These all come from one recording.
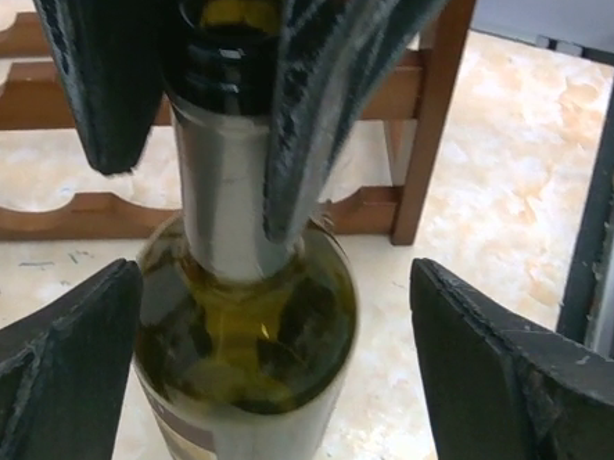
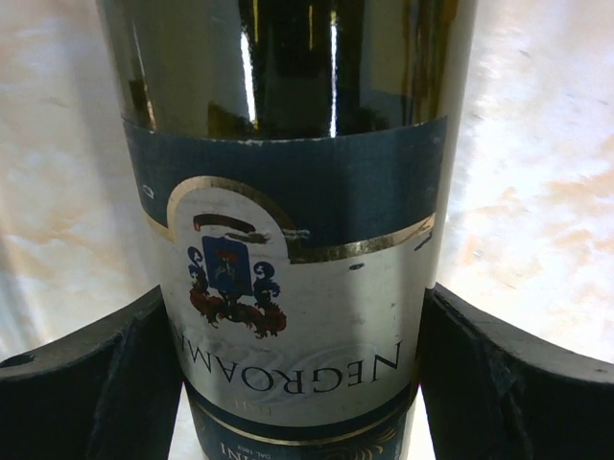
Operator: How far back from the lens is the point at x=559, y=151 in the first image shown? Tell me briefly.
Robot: 468 mm.
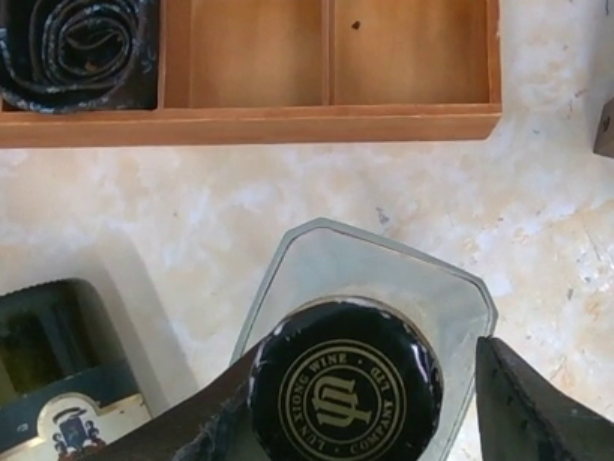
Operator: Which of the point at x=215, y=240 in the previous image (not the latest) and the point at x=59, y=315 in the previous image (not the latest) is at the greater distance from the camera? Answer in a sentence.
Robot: I'd go with the point at x=59, y=315 in the previous image (not the latest).
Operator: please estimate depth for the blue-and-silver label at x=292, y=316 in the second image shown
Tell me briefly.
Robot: About 84 mm from the camera.
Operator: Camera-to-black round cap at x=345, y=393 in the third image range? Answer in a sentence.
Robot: It's roughly 94 mm from the lens.
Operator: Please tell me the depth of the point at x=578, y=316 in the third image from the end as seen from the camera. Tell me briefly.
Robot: 400 mm or so.
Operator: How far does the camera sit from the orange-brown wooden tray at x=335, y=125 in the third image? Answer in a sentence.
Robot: I'd say 347 mm.
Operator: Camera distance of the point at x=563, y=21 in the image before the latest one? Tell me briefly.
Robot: 123 mm.
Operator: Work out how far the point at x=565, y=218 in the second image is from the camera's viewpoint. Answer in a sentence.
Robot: I'd estimate 155 mm.
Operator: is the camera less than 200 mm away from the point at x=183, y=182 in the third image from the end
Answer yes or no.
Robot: Yes.
